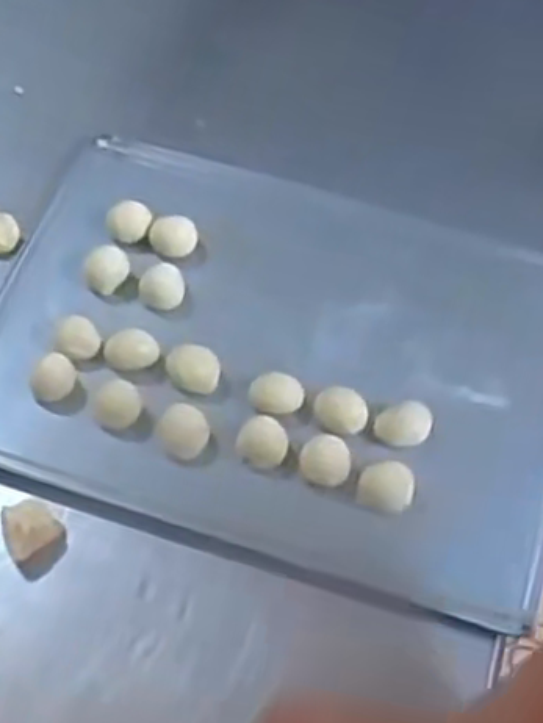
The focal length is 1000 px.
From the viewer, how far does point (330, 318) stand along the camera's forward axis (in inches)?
32.44

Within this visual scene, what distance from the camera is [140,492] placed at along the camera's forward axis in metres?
0.718

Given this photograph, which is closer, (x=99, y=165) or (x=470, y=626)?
(x=470, y=626)

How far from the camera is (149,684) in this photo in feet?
2.207

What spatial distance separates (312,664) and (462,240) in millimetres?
389

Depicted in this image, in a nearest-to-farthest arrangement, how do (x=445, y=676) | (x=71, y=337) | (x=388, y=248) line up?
1. (x=445, y=676)
2. (x=71, y=337)
3. (x=388, y=248)

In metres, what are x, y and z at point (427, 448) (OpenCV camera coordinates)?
(0.115, 0.065, 0.758)

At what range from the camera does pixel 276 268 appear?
0.829 meters

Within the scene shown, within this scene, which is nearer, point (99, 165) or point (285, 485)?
point (285, 485)

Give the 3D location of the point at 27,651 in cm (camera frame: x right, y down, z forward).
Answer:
(-16.7, 19.9, 66.4)

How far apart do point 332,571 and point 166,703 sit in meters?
0.147

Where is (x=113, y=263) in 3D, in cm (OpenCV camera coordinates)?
(-13.0, -8.0, 82.7)

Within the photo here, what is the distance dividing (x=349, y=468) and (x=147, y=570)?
0.163 m

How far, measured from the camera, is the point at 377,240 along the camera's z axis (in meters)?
0.861

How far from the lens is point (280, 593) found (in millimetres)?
695

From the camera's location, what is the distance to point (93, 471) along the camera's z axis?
0.725m

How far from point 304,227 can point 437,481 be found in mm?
242

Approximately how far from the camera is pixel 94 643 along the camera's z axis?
669 millimetres

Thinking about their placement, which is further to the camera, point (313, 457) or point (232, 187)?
point (232, 187)

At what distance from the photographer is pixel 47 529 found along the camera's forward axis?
2.280 ft

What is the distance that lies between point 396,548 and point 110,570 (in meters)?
0.202

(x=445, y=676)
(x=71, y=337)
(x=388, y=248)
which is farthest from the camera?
(x=388, y=248)

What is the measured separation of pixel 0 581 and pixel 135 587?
97mm
